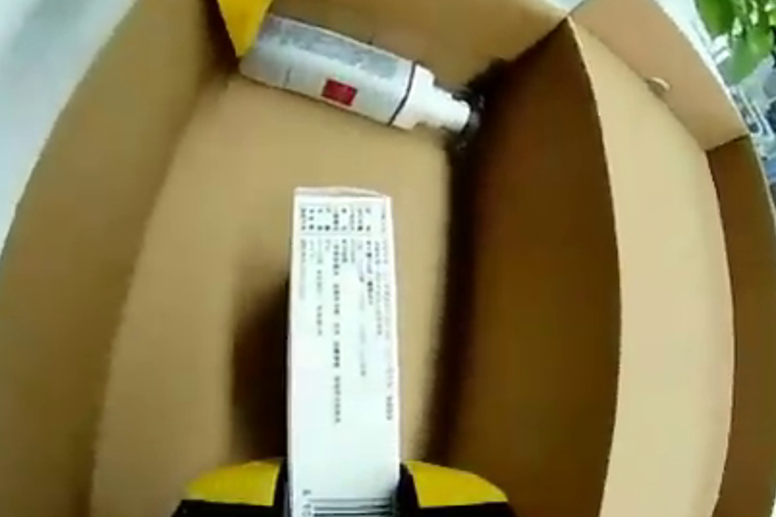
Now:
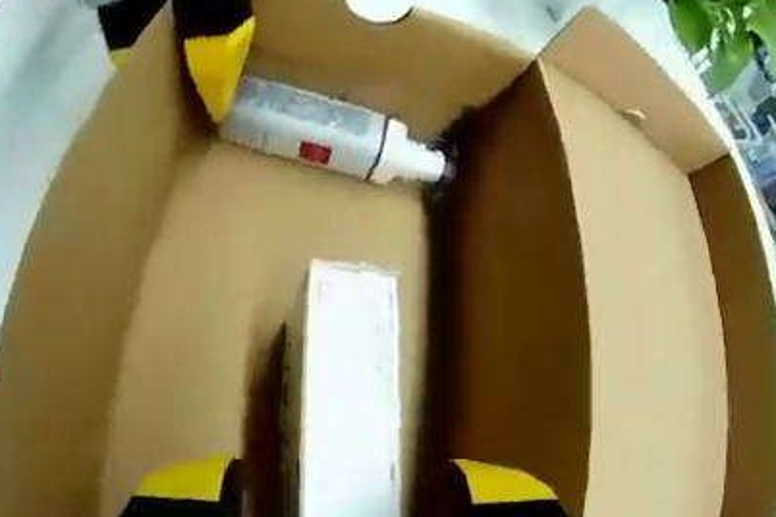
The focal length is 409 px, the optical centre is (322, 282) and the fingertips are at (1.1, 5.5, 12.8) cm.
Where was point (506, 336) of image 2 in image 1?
[530, 288]
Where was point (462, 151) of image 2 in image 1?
[488, 103]
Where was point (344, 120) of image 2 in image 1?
[370, 63]
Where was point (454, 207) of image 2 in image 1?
[476, 160]
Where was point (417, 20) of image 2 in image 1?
out of view
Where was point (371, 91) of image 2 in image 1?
[399, 37]
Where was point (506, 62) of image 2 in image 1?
[537, 18]
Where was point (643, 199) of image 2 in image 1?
[666, 171]
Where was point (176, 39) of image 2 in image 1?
out of view
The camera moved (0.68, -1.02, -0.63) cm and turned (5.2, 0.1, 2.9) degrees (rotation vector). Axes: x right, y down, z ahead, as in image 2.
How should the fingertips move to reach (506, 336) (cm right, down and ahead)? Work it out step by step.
In image 1: (530, 288)
Lens distortion: too large to triangulate
Depth by eye ≈ 14.7 cm
Right of the camera ≈ 7.2 cm
Down from the camera ≈ 2.1 cm
From the fingertips = (right, down, depth) − fingertips = (7.2, 2.1, 14.7) − (1.1, 5.5, 12.8) = (6.1, -3.4, 1.9) cm
Between the fingers? no
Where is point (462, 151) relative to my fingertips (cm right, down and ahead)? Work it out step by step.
In image 1: (488, 103)
Lens distortion: too large to triangulate
Depth by eye ≈ 20.7 cm
Right of the camera ≈ 7.7 cm
Down from the camera ≈ -7.2 cm
From the fingertips = (right, down, depth) − fingertips = (7.7, -7.2, 20.7) − (1.1, 5.5, 12.8) = (6.6, -12.7, 7.9) cm
Between the fingers? no
